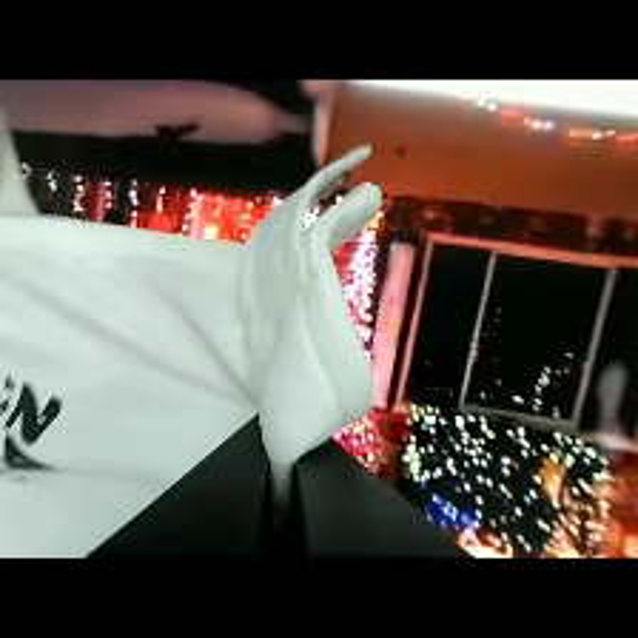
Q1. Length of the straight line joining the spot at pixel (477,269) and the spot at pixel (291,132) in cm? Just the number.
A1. 11.7

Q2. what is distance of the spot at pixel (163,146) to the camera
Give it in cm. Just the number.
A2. 34.7

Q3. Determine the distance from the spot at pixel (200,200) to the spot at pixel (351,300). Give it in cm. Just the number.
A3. 9.6

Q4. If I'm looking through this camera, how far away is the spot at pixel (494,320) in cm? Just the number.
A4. 32.5

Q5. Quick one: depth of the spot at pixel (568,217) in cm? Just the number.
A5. 31.7

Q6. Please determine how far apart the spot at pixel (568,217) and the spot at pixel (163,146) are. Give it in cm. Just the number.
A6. 20.8

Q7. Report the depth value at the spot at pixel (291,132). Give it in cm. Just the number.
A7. 33.6

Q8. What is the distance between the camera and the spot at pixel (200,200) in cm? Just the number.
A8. 34.5

